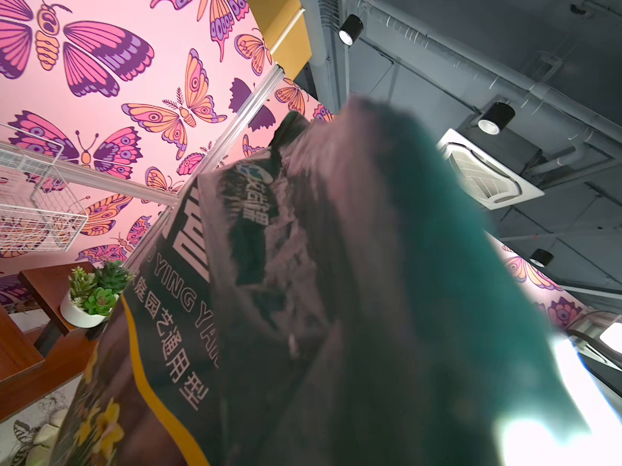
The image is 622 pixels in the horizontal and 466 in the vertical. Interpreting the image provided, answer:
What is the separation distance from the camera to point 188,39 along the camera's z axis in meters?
0.547

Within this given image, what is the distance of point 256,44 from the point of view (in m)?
0.702

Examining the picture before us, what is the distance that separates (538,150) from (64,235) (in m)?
3.196

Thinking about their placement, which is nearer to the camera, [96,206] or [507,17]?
[96,206]

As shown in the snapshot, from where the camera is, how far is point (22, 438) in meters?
0.442

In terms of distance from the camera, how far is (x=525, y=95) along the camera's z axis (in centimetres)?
181.8

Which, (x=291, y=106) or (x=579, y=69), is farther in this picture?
(x=579, y=69)

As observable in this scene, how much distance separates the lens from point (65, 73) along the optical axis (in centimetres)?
40.8

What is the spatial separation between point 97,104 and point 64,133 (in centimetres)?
8.3

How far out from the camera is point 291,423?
66 mm

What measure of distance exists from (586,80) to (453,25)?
0.872 m

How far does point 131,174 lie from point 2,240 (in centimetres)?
29.3

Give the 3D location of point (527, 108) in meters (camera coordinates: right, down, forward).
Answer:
(1.394, -0.765, 1.867)

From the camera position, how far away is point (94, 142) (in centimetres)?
52.2

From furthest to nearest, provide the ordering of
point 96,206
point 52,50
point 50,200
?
point 96,206
point 50,200
point 52,50

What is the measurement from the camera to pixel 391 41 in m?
2.128

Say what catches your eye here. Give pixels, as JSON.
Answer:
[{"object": "bag", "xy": [324, 282]}]

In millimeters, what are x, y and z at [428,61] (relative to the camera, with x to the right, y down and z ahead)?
(876, -1213, 2070)
